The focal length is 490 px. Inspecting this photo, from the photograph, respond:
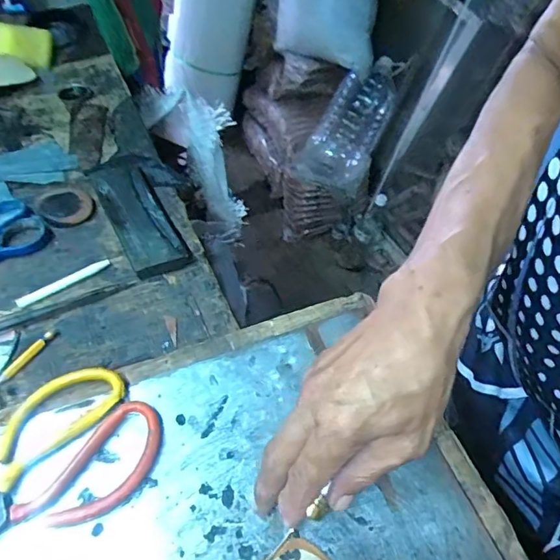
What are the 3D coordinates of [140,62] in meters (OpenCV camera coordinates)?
(-0.227, -0.355, 0.795)

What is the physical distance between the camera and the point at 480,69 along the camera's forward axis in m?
1.705

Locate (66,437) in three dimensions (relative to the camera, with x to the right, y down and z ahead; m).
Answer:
(-0.148, 0.109, 0.338)

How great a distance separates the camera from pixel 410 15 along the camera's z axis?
1593 mm

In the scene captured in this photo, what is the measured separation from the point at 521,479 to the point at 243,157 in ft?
5.291

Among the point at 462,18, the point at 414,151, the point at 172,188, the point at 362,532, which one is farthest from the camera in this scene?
the point at 414,151

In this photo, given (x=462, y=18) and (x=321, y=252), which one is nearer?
(x=462, y=18)

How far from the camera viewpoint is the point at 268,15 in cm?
170.0

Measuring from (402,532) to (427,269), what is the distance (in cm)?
16.9

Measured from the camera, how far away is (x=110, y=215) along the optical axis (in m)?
0.503

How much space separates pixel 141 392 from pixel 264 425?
93mm

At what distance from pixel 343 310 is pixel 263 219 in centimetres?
132.8

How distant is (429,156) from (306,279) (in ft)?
2.217

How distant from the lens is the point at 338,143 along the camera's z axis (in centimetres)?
154.9

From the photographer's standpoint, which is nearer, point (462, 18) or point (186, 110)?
point (186, 110)

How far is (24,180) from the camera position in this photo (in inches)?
21.83

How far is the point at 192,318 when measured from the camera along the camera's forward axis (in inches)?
17.18

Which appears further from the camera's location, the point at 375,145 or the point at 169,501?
the point at 375,145

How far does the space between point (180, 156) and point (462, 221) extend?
811 mm

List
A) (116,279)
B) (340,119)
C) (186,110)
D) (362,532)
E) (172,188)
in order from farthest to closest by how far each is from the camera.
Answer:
(340,119) > (186,110) > (172,188) > (116,279) > (362,532)

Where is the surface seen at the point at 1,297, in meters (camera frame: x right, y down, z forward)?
(-0.247, 0.016, 0.433)

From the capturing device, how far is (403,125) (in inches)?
62.71

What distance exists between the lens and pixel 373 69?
1.563 meters
